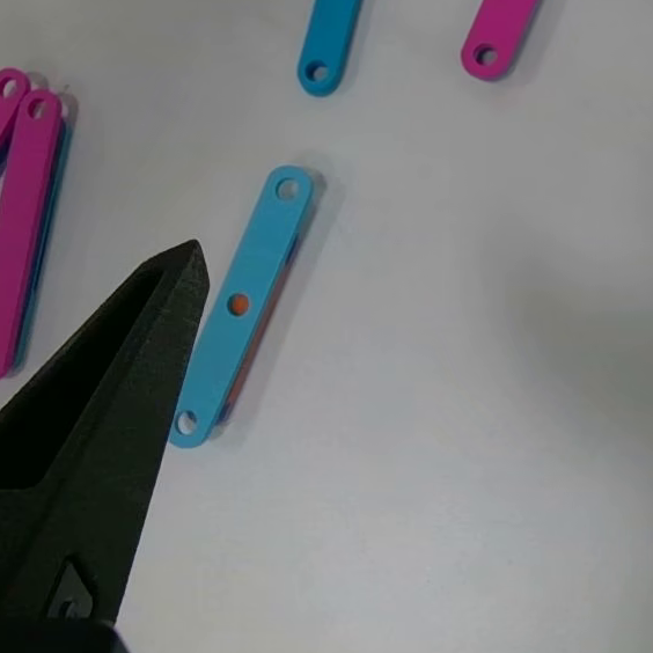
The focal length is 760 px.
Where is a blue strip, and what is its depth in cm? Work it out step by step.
Position in the image: (280, 213)
Edge pixels: (181, 446), (299, 168)
Span in the image = √((299 − 181)² + (446 − 168)²) = 302 px
Real span ≈ 11.8 cm
Depth = focal length × real span / span in the image = 760 × 11.8 / 302 = 29.7 cm
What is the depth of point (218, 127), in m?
0.328
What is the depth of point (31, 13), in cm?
35.5
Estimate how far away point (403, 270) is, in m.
0.302
